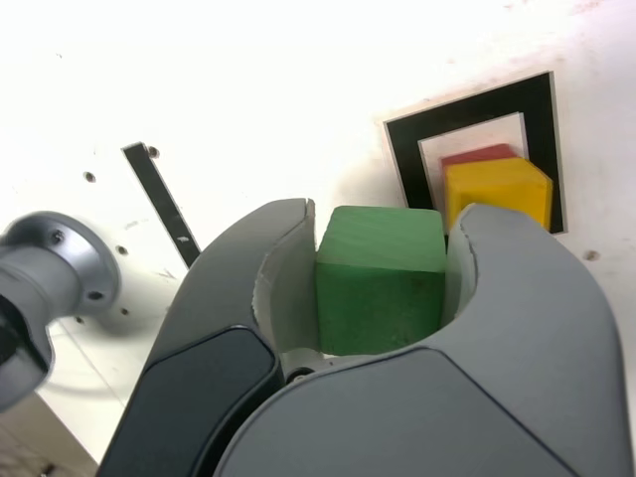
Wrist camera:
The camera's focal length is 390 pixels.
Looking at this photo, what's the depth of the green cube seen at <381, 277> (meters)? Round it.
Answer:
about 0.11 meters
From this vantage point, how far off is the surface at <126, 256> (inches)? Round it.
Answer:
about 13 inches
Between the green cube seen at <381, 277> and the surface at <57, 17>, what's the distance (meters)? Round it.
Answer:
about 0.29 meters
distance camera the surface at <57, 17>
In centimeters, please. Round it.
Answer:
about 26 centimeters
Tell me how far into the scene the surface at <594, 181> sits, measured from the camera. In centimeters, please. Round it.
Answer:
about 24 centimeters
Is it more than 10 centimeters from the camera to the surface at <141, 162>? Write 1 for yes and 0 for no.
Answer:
1
